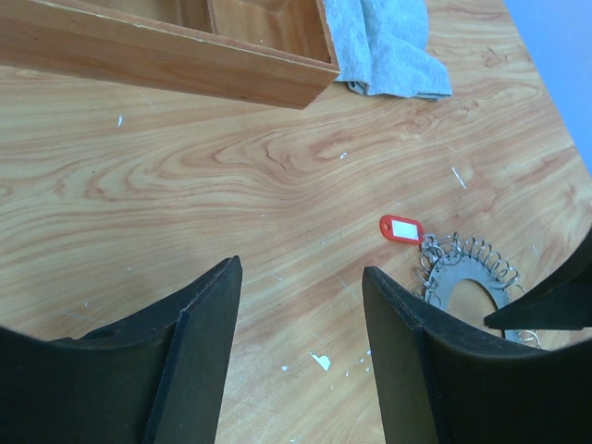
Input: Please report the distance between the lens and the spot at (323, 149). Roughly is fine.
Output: 29 centimetres.
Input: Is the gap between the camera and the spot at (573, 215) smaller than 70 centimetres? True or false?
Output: True.
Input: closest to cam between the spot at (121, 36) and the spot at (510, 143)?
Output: The spot at (121, 36).
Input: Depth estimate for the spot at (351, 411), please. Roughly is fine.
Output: 23 centimetres.
